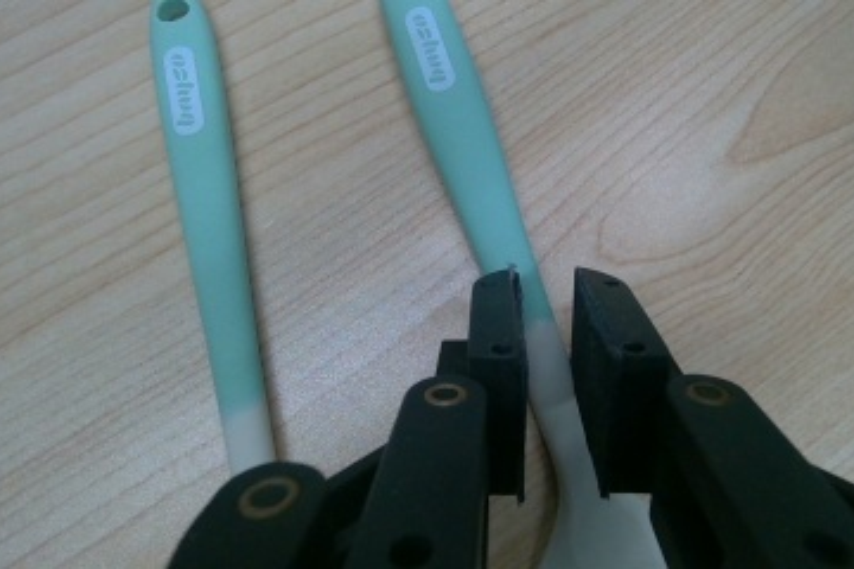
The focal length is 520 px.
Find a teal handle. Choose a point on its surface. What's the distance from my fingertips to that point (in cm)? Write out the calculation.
Where the fingertips would meet: at (538, 314), depth: about 11.2 cm
Teal handle: at (186, 53), depth: about 12.2 cm
Ahead = object depth - fingertip depth = 12.2 - 11.2 = 1.0 cm
Right of the fingertips: about -8.3 cm
Down from the fingertips: about -6.2 cm
Total distance = sqrt(ahead^2 + right^2 + down^2) = sqrt(1.0^2 + (-8.3)^2 + (-6.2)^2) = 10.4 cm
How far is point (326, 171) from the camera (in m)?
0.12
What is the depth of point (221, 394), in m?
0.10
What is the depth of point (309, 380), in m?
0.11
